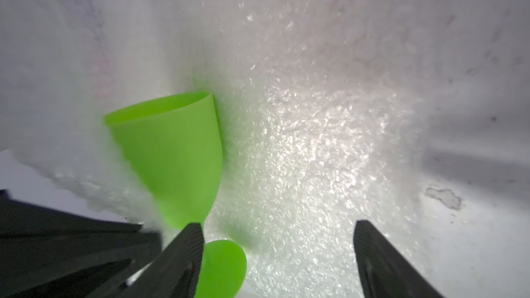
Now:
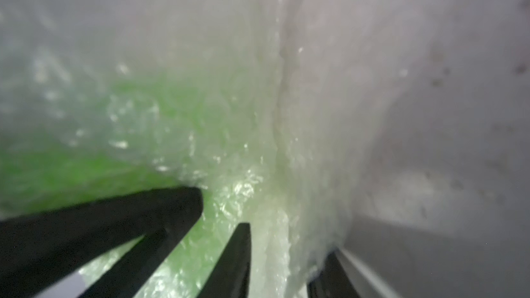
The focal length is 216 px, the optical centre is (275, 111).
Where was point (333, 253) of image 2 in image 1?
moved
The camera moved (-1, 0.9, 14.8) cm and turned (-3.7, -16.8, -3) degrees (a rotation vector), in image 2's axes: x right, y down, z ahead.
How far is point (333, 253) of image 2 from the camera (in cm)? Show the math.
In image 1: it moved, so can't triangulate
Estimated depth ≈ 7.4 cm
